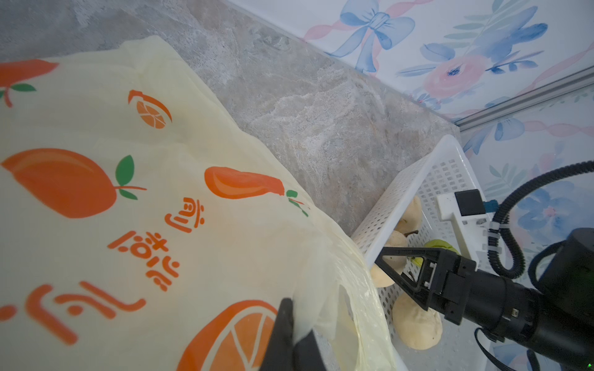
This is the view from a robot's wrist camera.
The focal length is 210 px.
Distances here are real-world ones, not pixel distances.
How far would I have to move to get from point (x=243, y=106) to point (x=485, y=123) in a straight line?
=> Roughly 70.9 centimetres.
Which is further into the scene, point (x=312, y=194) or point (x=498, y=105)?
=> The farther one is point (x=498, y=105).
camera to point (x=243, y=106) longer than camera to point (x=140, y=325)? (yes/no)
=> Yes.
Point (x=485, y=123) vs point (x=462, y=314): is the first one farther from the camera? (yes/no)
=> Yes.
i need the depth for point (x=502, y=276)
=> About 23.1 centimetres from the camera.
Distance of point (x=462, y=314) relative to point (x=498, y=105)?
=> It's about 62.2 centimetres.
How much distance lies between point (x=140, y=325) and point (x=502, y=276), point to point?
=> Roughly 36.8 centimetres in a straight line.
